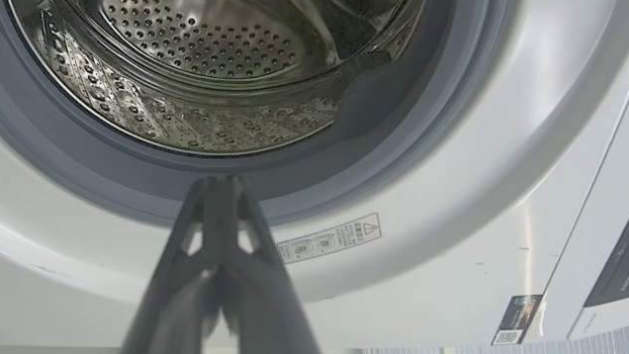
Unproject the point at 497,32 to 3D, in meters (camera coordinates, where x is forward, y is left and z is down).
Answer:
(0.296, -0.103, -0.083)

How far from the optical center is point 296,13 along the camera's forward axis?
0.66m

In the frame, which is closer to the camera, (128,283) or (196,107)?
(128,283)

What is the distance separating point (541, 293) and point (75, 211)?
372 millimetres

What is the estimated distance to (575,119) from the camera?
12.74 inches

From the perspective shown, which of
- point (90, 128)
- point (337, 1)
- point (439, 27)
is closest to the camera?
point (439, 27)

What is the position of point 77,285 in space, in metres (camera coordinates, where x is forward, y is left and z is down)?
(0.374, 0.193, 0.090)

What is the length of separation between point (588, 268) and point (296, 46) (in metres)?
0.45

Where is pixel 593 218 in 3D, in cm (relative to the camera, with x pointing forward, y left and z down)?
(37.3, -19.2, 2.8)

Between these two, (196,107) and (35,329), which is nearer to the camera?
(35,329)

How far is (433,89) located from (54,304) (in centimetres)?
34.2

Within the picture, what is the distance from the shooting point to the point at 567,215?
1.209ft

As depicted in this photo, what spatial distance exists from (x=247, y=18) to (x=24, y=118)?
0.41 m

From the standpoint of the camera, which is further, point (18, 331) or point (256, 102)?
point (256, 102)

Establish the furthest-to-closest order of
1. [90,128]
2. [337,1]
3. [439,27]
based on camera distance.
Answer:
[337,1] → [90,128] → [439,27]

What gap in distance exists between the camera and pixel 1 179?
12.97 inches

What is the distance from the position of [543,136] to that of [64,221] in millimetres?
345

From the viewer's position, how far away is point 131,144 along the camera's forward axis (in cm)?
38.5

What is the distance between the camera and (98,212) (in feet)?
1.17

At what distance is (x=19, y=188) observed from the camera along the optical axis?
0.34 metres

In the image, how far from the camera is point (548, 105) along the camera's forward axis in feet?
1.07

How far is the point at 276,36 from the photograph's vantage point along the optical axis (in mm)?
678

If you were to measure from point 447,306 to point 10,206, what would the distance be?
355 millimetres
